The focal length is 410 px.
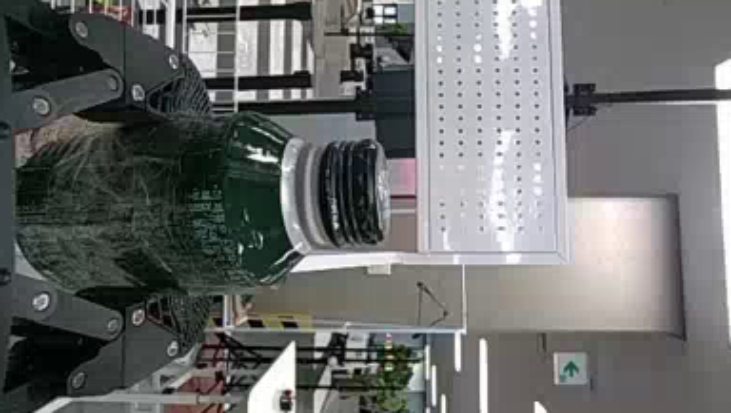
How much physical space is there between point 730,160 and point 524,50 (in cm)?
161.9

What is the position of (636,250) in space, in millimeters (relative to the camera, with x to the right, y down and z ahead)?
(1392, 225, 2126)

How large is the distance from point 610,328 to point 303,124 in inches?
75.95

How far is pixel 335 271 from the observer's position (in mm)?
2188

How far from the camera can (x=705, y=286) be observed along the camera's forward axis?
77.00 inches

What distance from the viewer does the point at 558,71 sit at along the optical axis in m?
0.54

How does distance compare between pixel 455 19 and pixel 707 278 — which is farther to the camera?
pixel 707 278

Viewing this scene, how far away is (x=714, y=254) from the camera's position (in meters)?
1.92

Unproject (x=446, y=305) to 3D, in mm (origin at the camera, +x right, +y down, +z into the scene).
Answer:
(412, 504, 2117)

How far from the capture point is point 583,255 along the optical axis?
2.14 m

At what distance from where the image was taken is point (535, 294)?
2143 mm

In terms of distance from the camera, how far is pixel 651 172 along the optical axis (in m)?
2.33

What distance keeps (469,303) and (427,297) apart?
8.92 inches

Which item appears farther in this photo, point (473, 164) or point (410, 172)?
point (410, 172)

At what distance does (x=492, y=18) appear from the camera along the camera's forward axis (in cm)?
54.8

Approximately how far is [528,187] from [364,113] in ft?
3.33

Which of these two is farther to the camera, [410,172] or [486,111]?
[410,172]

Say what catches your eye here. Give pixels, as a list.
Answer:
- black cap (355, 193)
